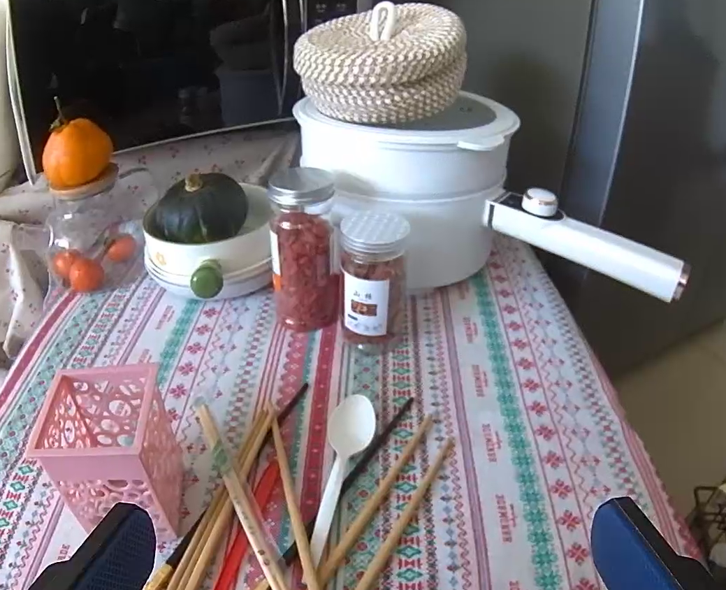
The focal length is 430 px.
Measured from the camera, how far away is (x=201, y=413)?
0.39 meters

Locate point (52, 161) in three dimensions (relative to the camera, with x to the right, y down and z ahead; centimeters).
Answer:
(-33.8, -15.4, 45.9)

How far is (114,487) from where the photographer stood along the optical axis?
270 millimetres

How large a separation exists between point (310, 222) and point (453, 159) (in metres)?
0.15

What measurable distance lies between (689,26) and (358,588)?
780 millimetres

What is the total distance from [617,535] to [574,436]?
362 millimetres

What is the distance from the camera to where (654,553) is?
0.07 metres

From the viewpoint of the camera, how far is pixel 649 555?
0.07 metres

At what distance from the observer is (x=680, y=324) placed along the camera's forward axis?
1012 millimetres

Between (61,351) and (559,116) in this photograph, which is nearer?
(61,351)

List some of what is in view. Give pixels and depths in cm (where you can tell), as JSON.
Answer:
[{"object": "white spoon", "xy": [344, 458], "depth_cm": 37.4}, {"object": "green squash", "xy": [198, 227], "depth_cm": 50.8}, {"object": "pink perforated holder", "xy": [107, 437]}, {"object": "long handle", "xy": [599, 252], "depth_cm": 48.9}]

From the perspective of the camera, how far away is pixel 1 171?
1.895ft

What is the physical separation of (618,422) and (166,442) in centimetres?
39.8

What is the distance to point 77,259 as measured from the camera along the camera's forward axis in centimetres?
52.6

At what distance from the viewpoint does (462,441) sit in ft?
1.35

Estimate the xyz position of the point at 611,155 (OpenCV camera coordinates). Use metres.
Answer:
(0.327, -0.193, 0.590)

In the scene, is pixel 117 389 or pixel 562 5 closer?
pixel 117 389

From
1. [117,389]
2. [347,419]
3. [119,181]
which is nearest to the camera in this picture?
[117,389]
